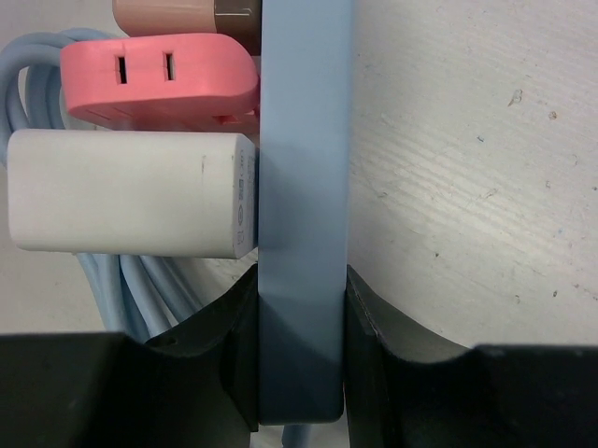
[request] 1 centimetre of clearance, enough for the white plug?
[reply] No.
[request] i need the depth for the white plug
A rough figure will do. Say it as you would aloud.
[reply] Nine centimetres.
